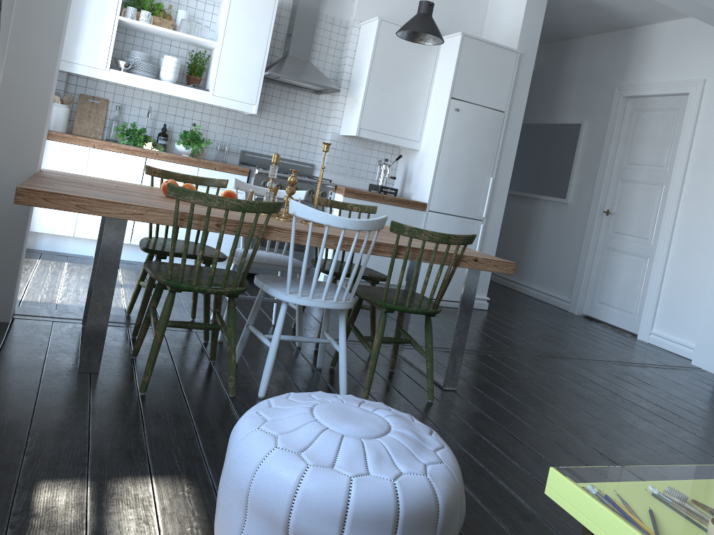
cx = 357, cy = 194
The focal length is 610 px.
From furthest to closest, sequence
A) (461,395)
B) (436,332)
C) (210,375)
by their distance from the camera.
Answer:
(436,332) > (461,395) > (210,375)

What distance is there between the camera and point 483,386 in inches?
131

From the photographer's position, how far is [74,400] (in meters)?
2.20

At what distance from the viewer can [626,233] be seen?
6189 millimetres

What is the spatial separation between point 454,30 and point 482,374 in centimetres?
361

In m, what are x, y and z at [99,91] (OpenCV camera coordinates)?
(-2.08, -0.83, 4.97)

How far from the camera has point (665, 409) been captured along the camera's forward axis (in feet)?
11.8

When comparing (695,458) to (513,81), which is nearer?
(695,458)

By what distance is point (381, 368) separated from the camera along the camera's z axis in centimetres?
329

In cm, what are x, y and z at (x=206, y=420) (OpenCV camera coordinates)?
(-55, 83, 225)

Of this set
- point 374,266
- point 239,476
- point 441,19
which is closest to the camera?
point 239,476

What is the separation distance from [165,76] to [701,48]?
189 inches

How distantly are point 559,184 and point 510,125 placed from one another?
179 centimetres

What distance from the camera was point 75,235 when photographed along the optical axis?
454 centimetres

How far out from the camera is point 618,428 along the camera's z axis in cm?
309

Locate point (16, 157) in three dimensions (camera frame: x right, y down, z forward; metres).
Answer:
(-1.56, -0.17, 2.81)

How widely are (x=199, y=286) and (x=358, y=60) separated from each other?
3578mm

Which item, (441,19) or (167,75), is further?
(441,19)

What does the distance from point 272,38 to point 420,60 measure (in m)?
1.33

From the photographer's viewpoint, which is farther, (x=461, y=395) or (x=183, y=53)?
(x=183, y=53)

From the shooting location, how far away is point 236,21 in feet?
16.3

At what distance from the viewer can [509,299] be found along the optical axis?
6657 millimetres

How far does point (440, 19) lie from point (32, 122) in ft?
13.5
